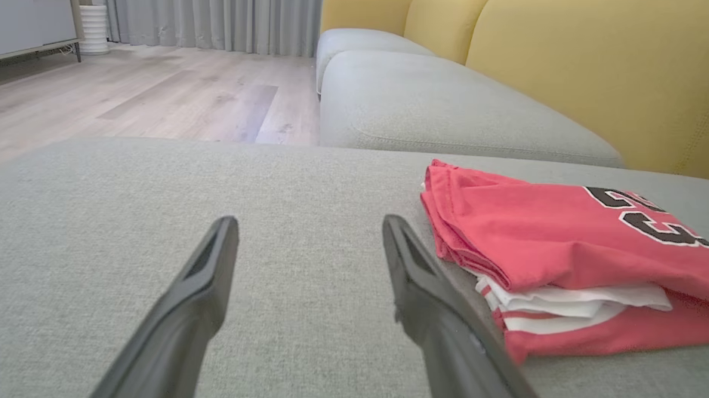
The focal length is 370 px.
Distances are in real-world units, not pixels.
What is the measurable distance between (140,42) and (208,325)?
4.166m

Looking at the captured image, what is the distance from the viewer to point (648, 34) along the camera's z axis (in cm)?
77.5

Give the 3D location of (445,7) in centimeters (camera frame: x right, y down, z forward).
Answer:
(45.9, -97.6, 191.7)

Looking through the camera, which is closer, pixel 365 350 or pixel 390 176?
pixel 365 350

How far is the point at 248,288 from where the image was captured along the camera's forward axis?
22.6 centimetres

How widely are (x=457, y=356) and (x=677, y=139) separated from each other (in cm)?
86.5

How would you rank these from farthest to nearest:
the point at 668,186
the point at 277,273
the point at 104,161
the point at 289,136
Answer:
the point at 289,136 > the point at 668,186 > the point at 104,161 > the point at 277,273

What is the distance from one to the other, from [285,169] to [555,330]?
0.268 meters

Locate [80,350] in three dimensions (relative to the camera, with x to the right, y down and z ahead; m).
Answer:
(-0.143, 0.080, 0.174)

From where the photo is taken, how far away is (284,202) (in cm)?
31.7

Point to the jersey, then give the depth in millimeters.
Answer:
(581, 249), 230 millimeters

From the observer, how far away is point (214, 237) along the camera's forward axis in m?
0.091

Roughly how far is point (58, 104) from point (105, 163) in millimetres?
1738

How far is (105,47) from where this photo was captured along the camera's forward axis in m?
2.715

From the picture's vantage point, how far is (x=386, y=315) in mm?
225

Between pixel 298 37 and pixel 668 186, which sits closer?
pixel 668 186

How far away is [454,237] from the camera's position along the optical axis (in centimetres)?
26.8

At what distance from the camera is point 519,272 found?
0.712ft
